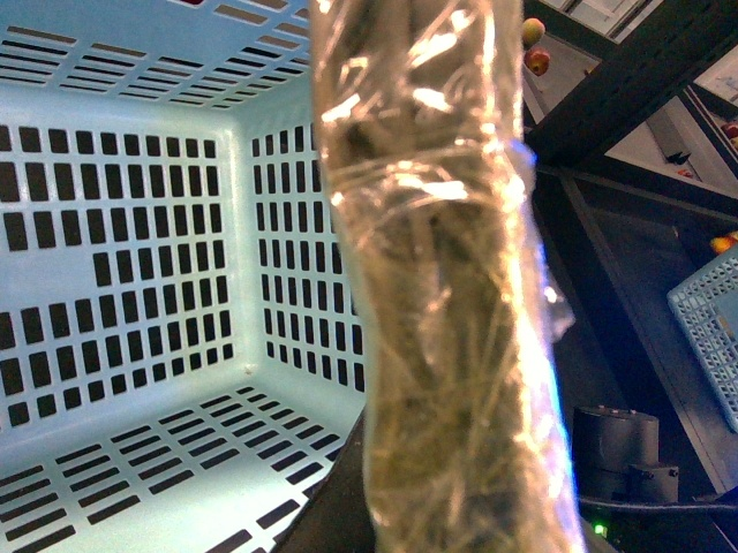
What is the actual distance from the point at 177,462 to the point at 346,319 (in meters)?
0.134

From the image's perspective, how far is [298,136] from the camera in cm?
31.1

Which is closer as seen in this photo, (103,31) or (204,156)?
(103,31)

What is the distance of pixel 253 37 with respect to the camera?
0.225 metres

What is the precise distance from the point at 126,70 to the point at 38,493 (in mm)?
232

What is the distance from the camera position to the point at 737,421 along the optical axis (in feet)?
2.911

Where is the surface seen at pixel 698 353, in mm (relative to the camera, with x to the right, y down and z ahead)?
(677, 144, 936)

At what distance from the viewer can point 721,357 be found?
3.002 feet

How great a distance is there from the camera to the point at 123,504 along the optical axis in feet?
0.792

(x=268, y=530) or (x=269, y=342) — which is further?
(x=269, y=342)

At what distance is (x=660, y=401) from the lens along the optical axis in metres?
0.760

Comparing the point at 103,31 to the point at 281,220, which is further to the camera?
the point at 281,220

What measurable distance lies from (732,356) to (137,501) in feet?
3.525

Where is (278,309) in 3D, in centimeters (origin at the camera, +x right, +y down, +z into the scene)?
(-6.9, 2.0, 35.2)

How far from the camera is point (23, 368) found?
0.884ft

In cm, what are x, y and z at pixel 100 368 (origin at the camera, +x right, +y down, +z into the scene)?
(-17.5, 5.6, 29.8)

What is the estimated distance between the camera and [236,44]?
0.754 feet

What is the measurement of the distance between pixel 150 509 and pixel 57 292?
0.141m

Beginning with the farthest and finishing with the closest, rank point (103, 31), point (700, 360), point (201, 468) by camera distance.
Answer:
point (700, 360) > point (201, 468) > point (103, 31)

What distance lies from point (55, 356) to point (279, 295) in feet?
0.481

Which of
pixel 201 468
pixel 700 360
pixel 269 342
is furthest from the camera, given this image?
pixel 700 360

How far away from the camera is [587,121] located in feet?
2.772

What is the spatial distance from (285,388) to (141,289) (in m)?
0.124
